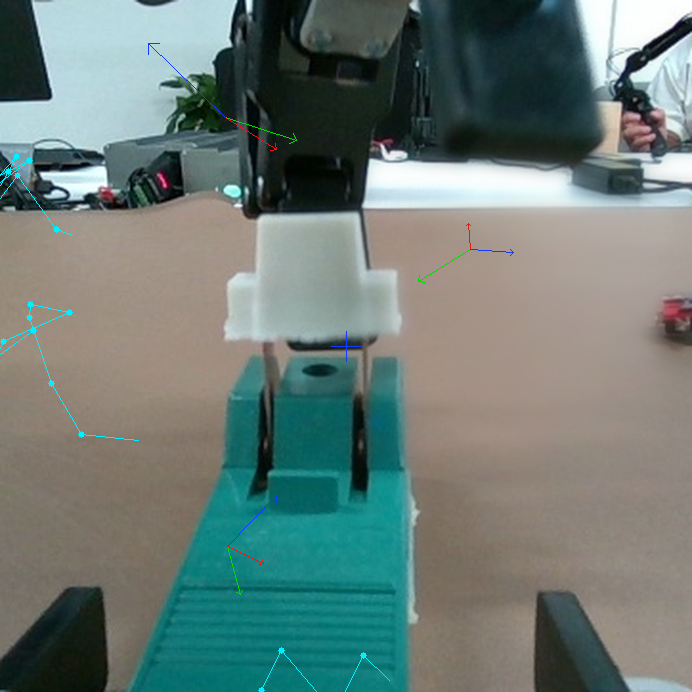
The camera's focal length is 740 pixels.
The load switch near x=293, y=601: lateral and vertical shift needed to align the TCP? Left: 0.1 inches, then up: 0.8 inches
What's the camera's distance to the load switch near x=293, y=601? Roughly 5.1 inches
